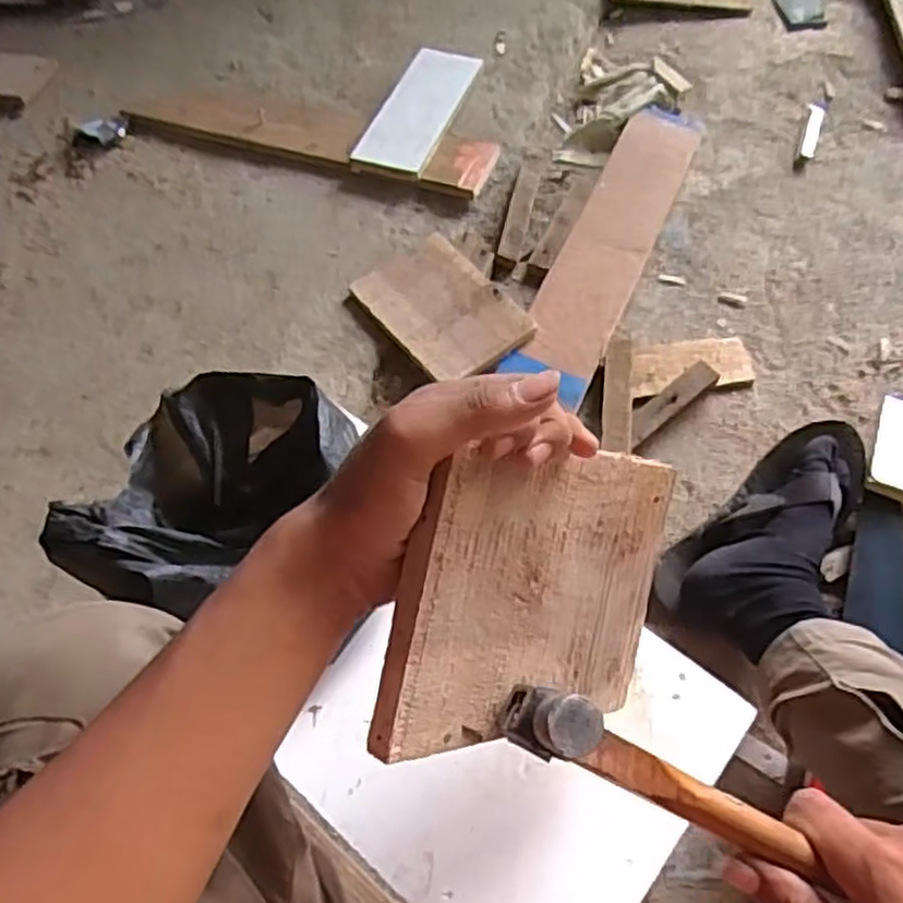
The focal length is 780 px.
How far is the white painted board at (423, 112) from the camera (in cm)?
112.0
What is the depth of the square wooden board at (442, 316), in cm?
95.6
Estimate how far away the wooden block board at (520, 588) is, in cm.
38.1
